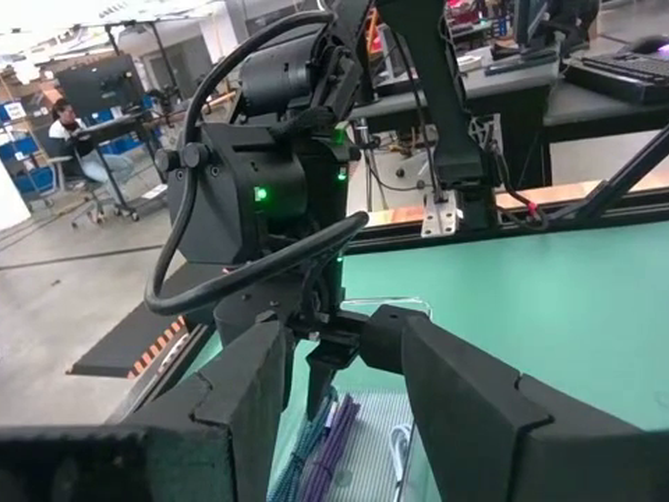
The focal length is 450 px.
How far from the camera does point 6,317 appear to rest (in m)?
3.111

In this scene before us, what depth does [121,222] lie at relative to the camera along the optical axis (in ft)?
15.044

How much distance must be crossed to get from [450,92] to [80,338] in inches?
107.69

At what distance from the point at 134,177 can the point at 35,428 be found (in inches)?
211.03

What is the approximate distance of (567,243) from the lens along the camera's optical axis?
2.320ft

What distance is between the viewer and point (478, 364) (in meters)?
0.079

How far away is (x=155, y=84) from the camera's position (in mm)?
5130

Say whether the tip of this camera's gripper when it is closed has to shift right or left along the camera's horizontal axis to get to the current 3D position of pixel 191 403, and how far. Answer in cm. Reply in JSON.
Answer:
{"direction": "left", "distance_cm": 2.2}

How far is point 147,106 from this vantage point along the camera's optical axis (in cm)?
459.1

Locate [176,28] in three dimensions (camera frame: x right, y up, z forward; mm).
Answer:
(-1856, 2603, 5158)

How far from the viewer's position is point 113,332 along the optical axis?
251.5cm

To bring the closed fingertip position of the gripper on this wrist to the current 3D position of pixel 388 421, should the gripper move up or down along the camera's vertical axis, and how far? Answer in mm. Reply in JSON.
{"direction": "down", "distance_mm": 155}

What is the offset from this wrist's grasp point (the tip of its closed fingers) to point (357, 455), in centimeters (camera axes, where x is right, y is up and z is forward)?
(1.9, -17.8, 32.7)

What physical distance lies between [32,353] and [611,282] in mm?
2954

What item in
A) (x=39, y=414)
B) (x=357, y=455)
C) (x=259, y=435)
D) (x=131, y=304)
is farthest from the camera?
(x=131, y=304)

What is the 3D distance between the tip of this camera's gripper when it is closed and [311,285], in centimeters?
22.7

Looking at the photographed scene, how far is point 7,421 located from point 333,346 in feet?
7.852

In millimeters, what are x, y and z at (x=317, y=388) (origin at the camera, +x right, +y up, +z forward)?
(-14, -107, 351)

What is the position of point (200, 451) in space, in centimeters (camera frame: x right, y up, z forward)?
(-1.3, -1.9, 4.2)

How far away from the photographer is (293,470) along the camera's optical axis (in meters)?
0.423

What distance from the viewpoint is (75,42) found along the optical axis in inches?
197.98

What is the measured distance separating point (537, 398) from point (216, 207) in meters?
0.233

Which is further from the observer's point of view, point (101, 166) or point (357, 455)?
point (101, 166)

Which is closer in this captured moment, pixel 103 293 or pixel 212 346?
pixel 212 346

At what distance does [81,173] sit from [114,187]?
403 millimetres

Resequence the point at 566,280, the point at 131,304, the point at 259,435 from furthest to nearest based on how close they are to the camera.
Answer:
the point at 131,304 → the point at 566,280 → the point at 259,435

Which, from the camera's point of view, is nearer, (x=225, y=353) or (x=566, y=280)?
(x=225, y=353)
